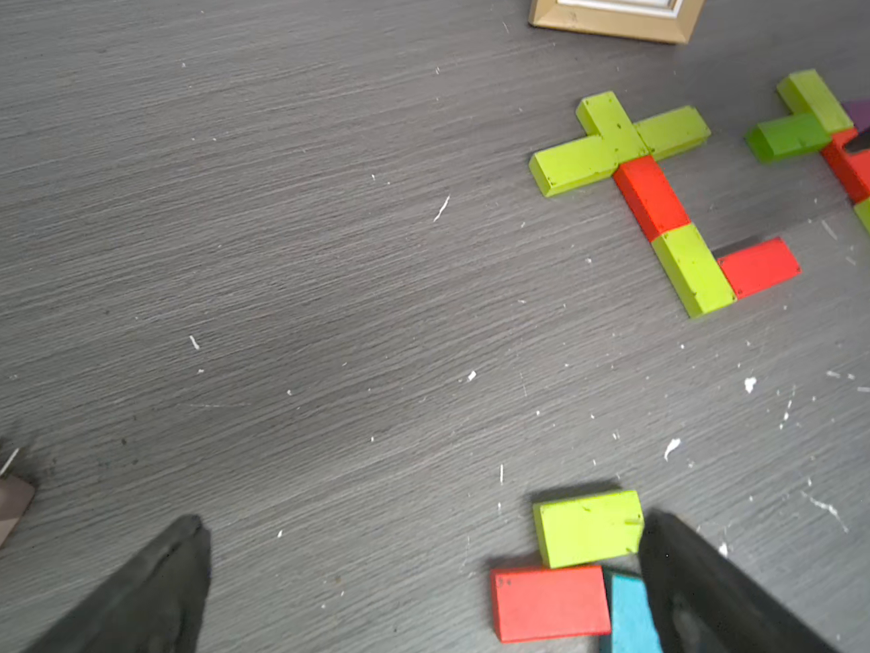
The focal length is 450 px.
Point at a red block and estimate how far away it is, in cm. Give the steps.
Position in the image: (547, 602)
Edges: (494, 607), (605, 597)
Size in the image = sqrt((605 - 494)**2 + (607 - 597)**2) = 111 px
True size ~ 6.0 cm
Distance from the camera = focal length * true size / size in the image = 450 * 6.0 / 111 = 24.3 cm
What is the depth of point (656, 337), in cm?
31.1
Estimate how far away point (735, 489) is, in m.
0.28
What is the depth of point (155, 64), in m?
0.36
